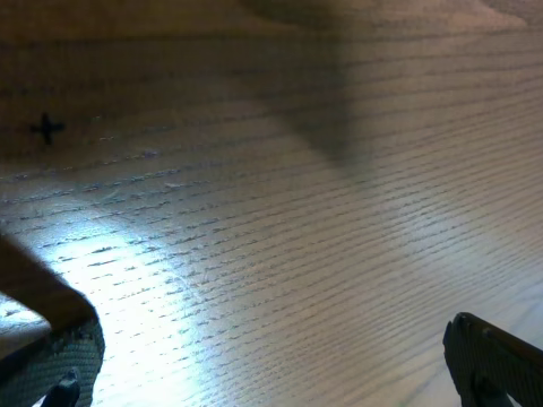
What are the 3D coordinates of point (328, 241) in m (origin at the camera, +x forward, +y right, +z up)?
(0.128, 0.020, -0.013)

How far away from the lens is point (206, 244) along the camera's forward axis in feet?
0.34

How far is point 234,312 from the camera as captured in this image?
0.390 ft

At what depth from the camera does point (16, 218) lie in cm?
7.7

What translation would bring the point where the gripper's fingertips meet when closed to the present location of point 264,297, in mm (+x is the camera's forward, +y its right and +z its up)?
(28, -2, 2)

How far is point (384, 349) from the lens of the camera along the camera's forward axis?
17.7cm

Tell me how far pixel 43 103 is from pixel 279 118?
55 millimetres

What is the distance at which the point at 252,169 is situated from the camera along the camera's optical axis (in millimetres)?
102

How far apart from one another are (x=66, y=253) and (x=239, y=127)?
0.05 metres

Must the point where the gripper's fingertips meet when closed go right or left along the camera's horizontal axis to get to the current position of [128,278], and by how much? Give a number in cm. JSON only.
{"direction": "left", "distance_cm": 3.7}

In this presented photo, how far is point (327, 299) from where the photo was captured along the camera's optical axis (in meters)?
0.14

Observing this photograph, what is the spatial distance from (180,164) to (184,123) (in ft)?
0.03

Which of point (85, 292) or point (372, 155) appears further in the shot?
point (372, 155)

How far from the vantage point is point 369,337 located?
16.6 cm

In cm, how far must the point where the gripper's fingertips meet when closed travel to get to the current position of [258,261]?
2.6

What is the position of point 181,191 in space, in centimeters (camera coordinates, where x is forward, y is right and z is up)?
(9.4, -2.3, 0.3)

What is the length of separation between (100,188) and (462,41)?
0.404 ft

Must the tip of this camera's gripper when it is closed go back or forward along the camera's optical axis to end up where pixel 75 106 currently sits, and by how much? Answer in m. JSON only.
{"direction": "back", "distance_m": 0.020}

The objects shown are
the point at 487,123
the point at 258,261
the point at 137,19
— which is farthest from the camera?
the point at 487,123

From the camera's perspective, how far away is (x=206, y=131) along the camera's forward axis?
3.59 inches

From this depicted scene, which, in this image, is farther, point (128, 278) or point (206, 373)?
point (206, 373)

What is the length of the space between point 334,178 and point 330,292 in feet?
0.15

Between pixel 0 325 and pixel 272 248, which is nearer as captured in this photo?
pixel 0 325

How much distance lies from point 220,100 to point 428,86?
76mm

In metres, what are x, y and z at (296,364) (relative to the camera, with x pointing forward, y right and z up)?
(0.146, 0.010, -0.064)

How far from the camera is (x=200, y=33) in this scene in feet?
0.27

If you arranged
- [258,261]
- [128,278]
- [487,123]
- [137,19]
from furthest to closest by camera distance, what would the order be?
1. [487,123]
2. [258,261]
3. [128,278]
4. [137,19]
